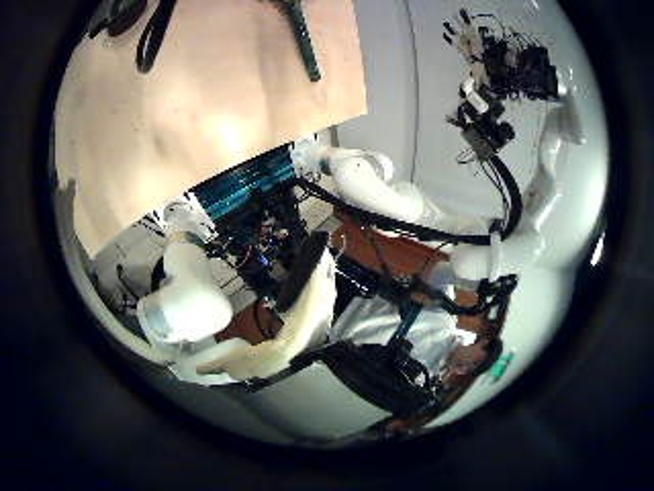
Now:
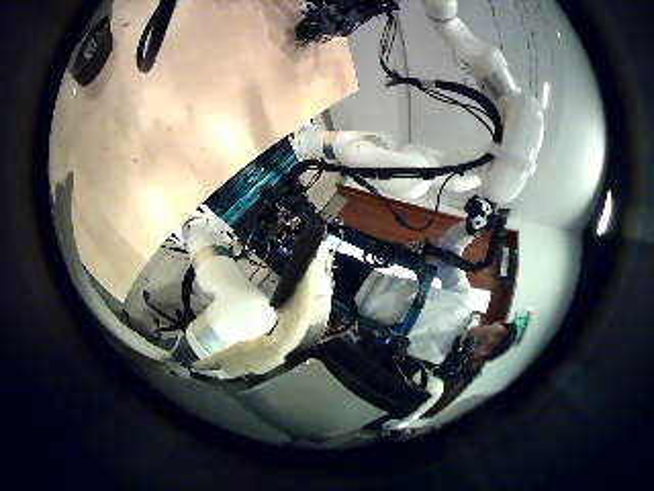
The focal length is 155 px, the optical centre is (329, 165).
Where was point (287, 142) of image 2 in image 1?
[286, 150]
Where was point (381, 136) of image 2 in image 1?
[381, 160]
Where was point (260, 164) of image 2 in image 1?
[255, 165]
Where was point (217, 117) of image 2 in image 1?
[222, 111]
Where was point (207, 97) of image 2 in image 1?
[217, 90]
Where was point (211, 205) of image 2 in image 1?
[198, 194]
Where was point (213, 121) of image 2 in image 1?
[218, 114]
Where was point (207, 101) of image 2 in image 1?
[216, 94]
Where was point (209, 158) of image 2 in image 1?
[206, 148]
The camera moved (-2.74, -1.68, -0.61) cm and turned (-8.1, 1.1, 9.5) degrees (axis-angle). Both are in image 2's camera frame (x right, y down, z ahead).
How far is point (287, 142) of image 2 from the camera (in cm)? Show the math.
Same point in image 1: (286, 150)
Lens distortion: small
With the camera's turn undone = (286, 150) rotated by (8.1, -1.1, -9.5) degrees = (278, 135)
Disparity in x = 278 - 287 = -9 px, too small to triangulate
Depth by eye: about 50.2 cm
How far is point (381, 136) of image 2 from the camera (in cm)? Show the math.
Same point in image 1: (381, 160)
Lens distortion: small
With the camera's turn undone = (381, 160) rotated by (8.1, -1.1, -9.5) degrees = (375, 130)
Disparity in x = 375 - 381 = -6 px, too small to triangulate
Depth by eye: about 39.9 cm
